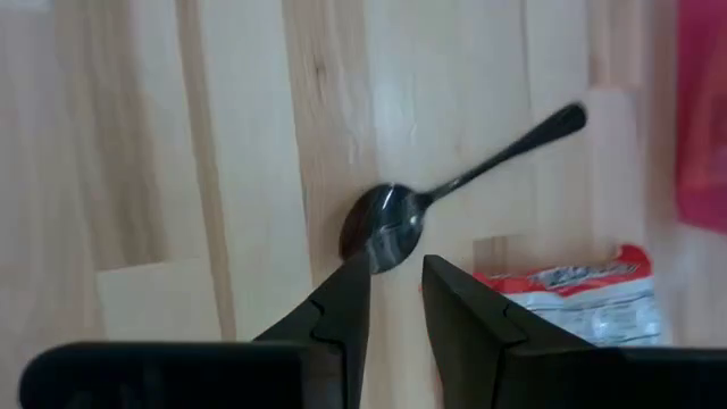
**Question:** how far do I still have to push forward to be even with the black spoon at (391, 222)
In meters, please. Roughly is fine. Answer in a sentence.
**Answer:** To be level with the black spoon at (391, 222), the gripper must still advance 0.06 m.

